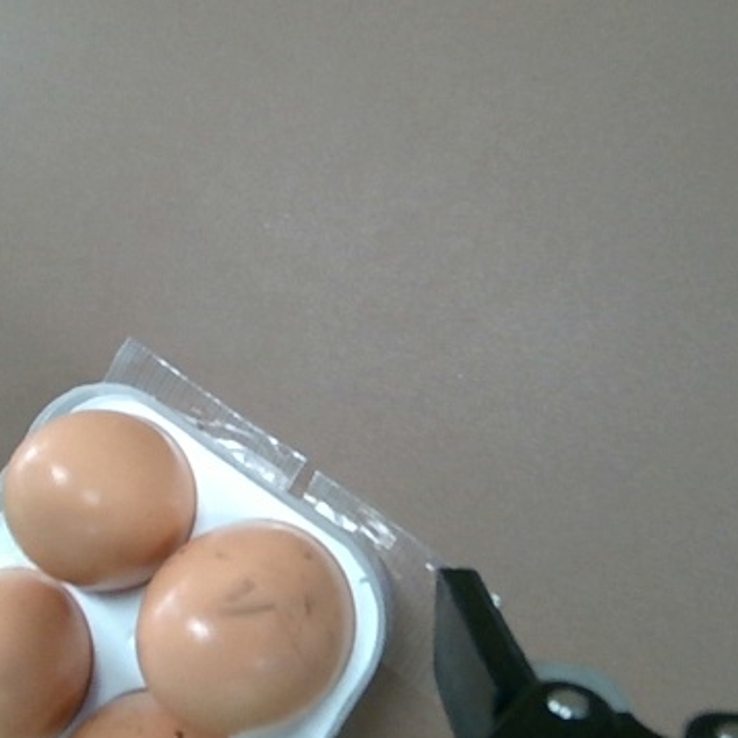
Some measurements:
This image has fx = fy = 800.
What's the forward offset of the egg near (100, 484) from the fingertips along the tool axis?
Roughly 0.014 metres.
